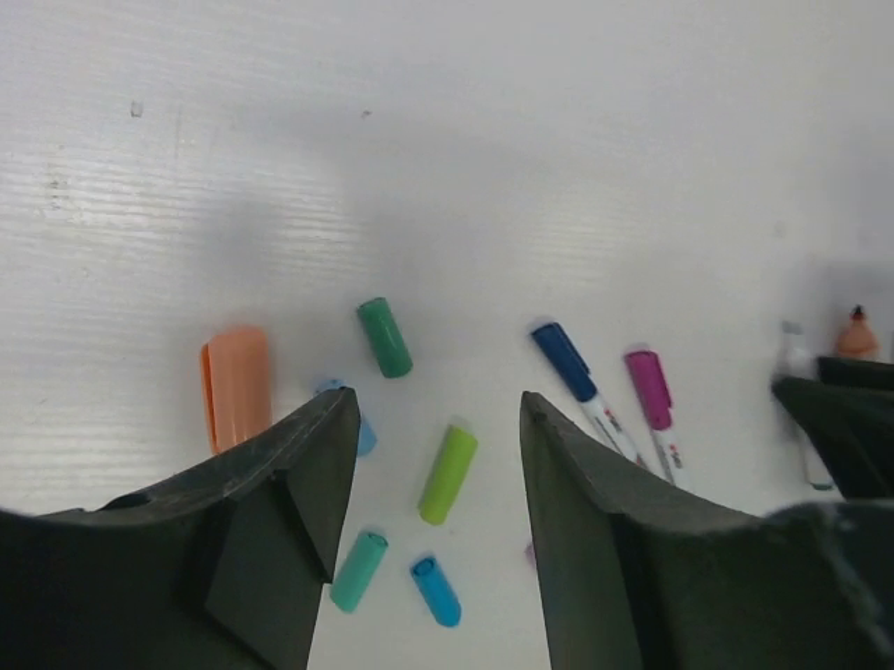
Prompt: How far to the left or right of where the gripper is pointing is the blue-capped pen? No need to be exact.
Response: Approximately 5 centimetres to the right.

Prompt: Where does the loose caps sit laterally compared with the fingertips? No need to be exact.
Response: From here, 2 centimetres to the left.

